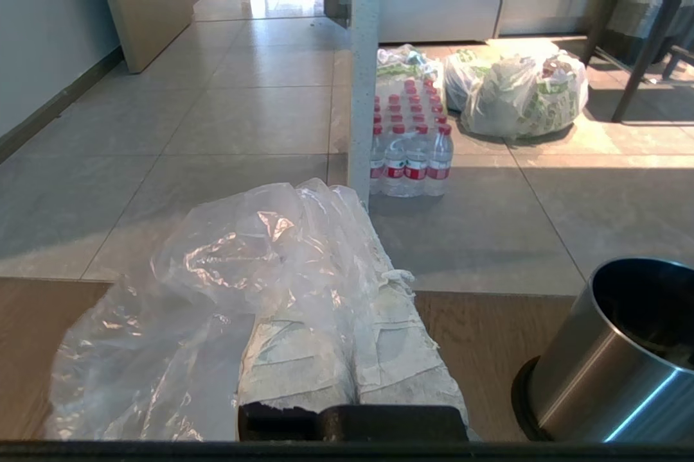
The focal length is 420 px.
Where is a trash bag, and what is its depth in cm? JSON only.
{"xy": [527, 100], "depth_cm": 135.1}
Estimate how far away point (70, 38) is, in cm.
193.4
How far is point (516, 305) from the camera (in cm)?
91.7
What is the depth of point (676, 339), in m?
0.61
